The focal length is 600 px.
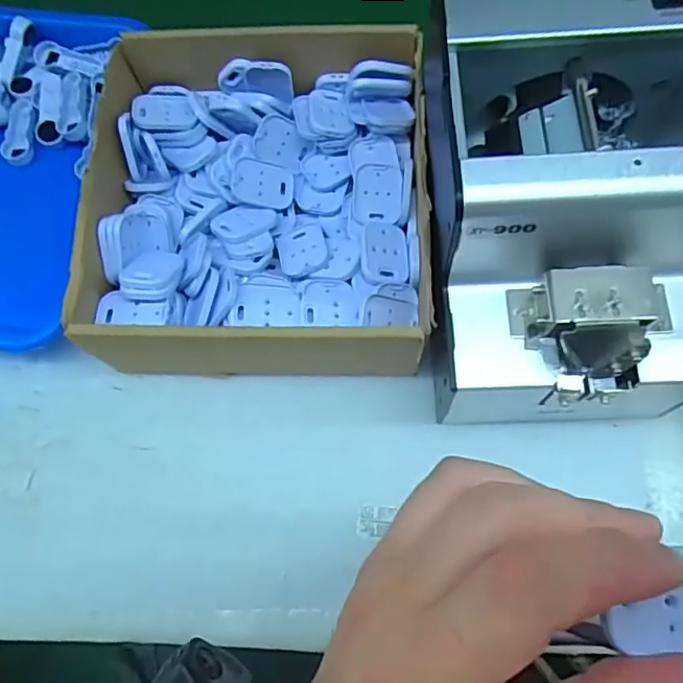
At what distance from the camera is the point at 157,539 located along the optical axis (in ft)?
1.079

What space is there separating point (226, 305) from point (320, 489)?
0.115 m

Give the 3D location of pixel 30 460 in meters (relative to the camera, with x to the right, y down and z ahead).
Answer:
(-0.182, 0.069, 0.351)

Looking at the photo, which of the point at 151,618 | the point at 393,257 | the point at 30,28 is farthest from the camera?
the point at 30,28

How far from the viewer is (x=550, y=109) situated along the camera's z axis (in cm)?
28.0

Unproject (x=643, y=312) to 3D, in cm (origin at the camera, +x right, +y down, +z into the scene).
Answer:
(13.1, -1.2, 26.1)

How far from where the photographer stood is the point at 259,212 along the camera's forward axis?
1.231 feet

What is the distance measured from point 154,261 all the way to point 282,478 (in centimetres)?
14.5

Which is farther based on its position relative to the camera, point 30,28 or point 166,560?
point 30,28

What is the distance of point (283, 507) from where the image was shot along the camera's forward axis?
0.331 meters

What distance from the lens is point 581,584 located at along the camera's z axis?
144mm

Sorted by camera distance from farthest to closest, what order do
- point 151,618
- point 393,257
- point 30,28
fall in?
point 30,28 → point 393,257 → point 151,618

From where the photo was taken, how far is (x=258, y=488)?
1.102 ft

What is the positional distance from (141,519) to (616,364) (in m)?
0.259

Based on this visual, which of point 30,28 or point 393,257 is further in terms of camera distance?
point 30,28

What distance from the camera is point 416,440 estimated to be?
340mm

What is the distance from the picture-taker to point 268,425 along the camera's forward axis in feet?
1.144

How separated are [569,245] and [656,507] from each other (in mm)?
151

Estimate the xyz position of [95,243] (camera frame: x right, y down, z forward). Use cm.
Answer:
(-13.7, -5.4, 33.4)

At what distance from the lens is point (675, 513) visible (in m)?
0.321

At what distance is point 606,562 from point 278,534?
211mm

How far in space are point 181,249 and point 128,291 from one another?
51 mm
